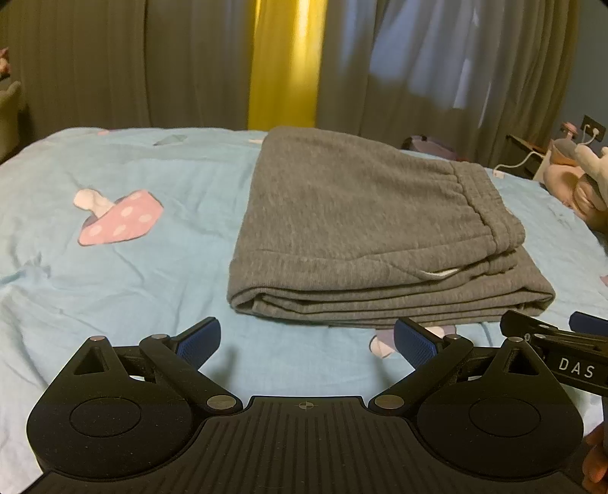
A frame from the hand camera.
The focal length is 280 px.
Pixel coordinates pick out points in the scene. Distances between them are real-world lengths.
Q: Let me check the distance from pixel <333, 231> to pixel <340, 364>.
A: around 4.0 inches
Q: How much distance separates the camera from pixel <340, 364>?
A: around 7.5 inches
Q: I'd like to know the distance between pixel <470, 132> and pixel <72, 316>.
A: around 58.6 inches
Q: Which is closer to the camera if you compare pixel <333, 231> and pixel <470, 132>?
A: pixel <333, 231>
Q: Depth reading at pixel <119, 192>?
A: around 11.3 inches
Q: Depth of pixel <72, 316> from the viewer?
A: around 6.6 inches
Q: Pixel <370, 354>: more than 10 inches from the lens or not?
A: no
